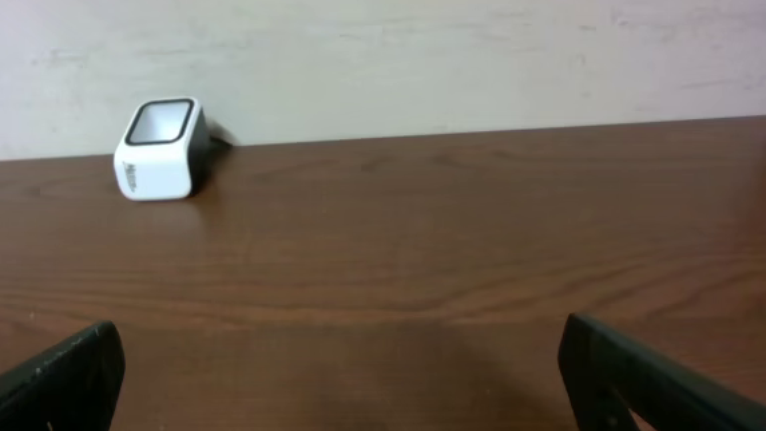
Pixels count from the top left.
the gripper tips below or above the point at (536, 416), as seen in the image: above
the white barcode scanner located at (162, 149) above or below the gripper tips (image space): above
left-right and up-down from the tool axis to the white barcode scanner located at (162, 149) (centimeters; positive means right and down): -19.5, 7.7
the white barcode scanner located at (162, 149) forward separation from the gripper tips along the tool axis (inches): 15.3
